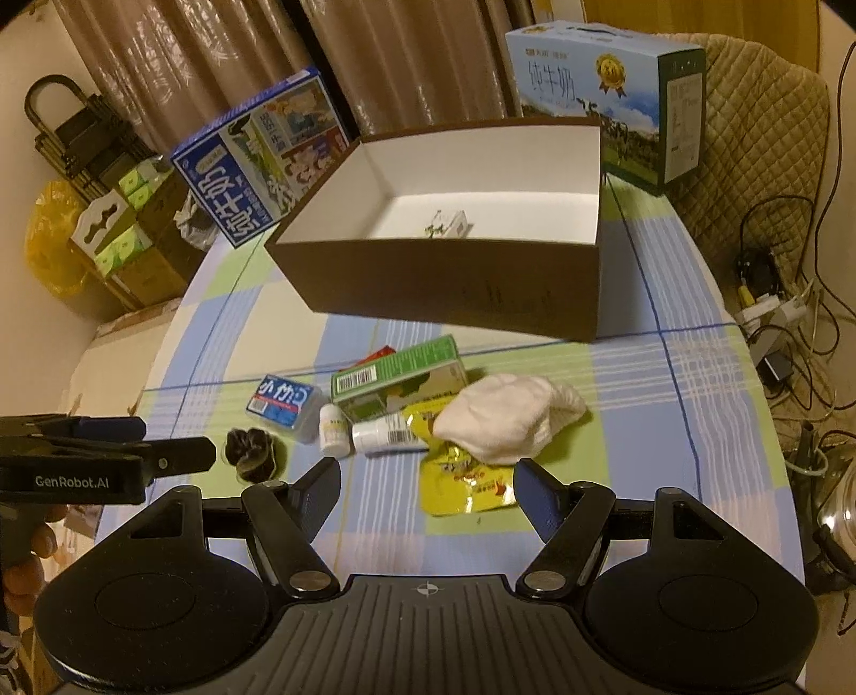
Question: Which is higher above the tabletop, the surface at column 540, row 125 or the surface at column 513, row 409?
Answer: The surface at column 540, row 125.

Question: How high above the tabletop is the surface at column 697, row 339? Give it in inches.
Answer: 0.0 inches.

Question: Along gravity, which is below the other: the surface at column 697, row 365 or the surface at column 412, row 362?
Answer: The surface at column 697, row 365.

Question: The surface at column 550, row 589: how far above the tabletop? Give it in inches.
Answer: 9.5 inches.

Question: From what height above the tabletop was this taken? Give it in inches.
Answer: 12.2 inches.

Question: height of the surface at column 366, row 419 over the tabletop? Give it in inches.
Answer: 0.6 inches.

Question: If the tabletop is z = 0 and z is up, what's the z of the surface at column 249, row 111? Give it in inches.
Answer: 8.6 inches.

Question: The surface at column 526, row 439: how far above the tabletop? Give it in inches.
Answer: 1.8 inches.

